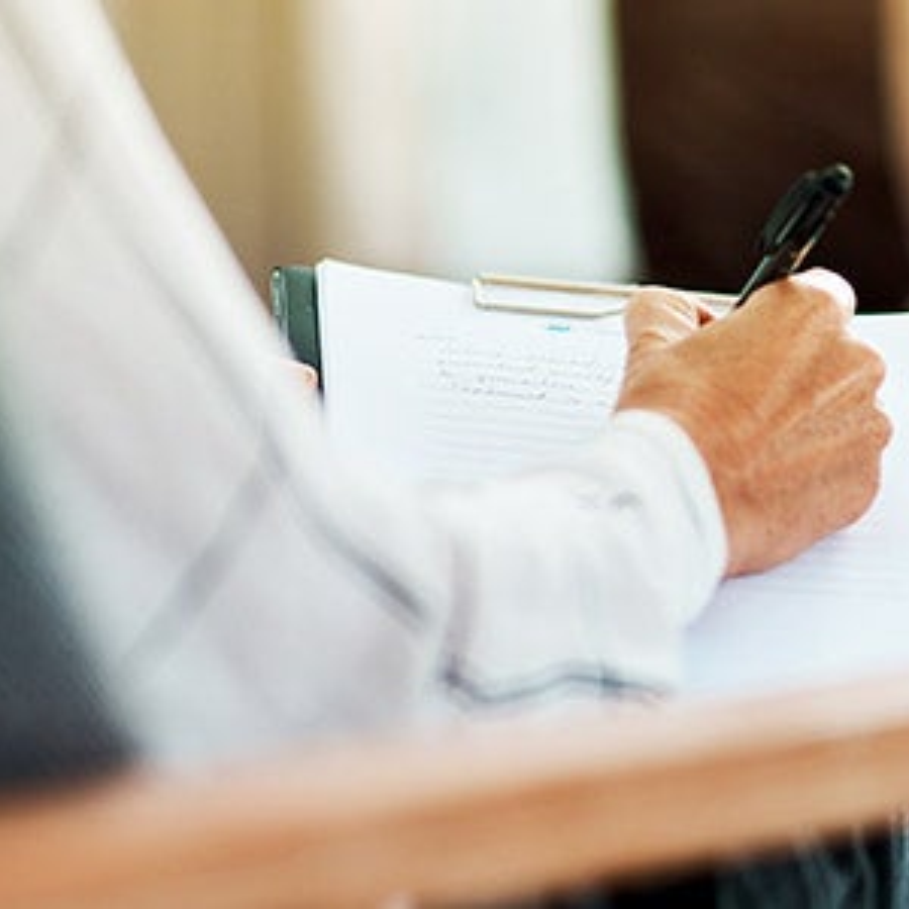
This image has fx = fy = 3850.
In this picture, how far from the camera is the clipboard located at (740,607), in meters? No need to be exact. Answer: 1.2
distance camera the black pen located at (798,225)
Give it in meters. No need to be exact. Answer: 1.3
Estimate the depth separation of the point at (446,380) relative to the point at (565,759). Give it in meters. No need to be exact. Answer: 0.4
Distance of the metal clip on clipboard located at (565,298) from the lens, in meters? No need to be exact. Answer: 1.4
